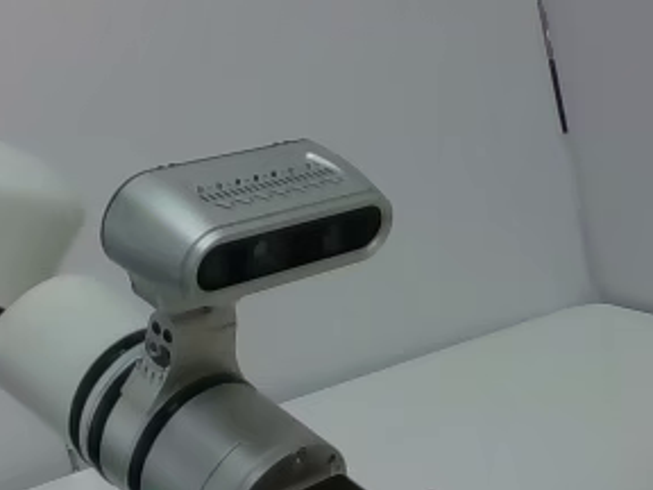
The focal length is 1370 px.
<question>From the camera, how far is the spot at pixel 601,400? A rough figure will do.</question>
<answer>81 centimeters.</answer>
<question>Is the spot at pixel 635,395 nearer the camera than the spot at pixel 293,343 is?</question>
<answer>Yes.</answer>
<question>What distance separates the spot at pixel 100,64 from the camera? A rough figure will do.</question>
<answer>89 centimeters.</answer>
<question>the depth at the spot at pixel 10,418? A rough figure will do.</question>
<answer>90 centimeters.</answer>
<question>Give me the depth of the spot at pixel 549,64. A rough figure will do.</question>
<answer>100 centimeters.</answer>
